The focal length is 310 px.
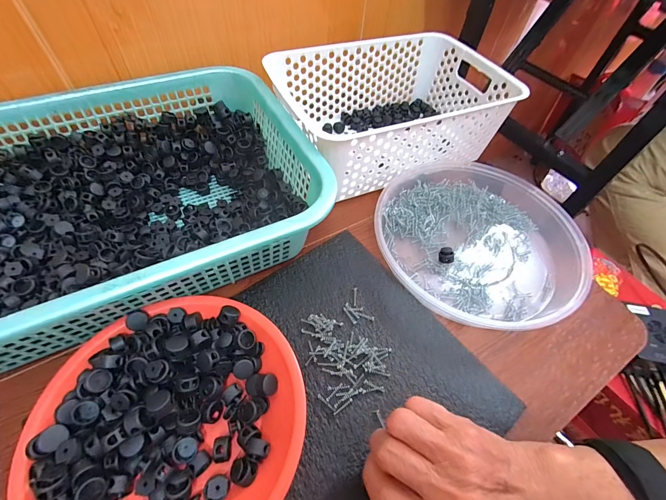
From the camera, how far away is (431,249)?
0.38 meters

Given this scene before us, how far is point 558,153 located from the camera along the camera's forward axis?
0.55 meters

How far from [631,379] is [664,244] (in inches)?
13.27

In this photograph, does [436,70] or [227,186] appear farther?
[436,70]

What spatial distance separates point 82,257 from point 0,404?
0.14m

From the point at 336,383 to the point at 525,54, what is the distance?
0.66 m

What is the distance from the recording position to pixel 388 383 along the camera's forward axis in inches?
11.14

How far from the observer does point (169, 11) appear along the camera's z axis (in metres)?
0.39

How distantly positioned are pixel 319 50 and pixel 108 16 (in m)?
0.25

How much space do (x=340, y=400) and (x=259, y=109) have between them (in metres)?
0.35

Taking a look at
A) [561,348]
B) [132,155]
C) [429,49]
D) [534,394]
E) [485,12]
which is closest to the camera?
[534,394]

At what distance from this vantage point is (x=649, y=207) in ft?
1.81

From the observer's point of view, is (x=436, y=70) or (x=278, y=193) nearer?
(x=278, y=193)

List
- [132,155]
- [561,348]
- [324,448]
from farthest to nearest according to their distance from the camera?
[132,155], [561,348], [324,448]

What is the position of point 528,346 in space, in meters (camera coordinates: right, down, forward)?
(0.205, 0.101, 0.329)

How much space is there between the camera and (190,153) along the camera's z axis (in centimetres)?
42.2

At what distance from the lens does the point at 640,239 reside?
0.58 m

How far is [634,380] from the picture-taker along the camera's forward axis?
1.254 feet

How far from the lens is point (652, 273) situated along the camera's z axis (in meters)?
0.58

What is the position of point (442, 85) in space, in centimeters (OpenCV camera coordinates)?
(18.2, -27.4, 52.2)

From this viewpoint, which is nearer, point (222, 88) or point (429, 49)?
point (222, 88)

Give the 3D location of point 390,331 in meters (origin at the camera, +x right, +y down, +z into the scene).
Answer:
(0.057, 0.081, 0.313)

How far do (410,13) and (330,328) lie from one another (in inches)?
23.79
